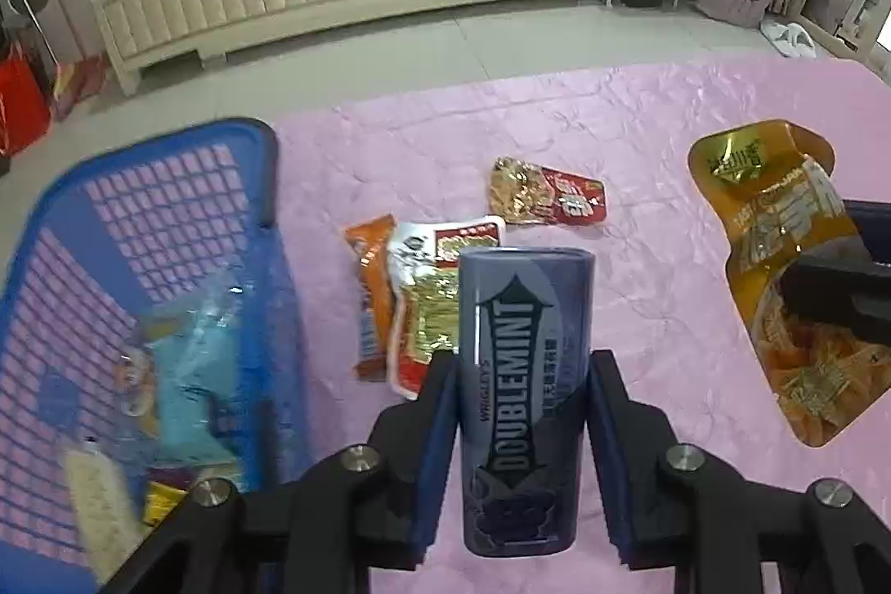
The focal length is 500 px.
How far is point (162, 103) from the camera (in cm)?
121.5
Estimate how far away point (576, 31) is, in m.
1.50
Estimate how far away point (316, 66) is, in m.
1.32
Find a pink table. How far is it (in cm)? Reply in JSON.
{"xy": [675, 338], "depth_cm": 30.7}
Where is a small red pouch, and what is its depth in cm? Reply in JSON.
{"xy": [548, 195], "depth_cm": 36.9}
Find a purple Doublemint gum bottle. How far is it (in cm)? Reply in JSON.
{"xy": [524, 387], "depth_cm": 10.1}
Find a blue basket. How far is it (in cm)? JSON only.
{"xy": [127, 305], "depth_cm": 26.6}
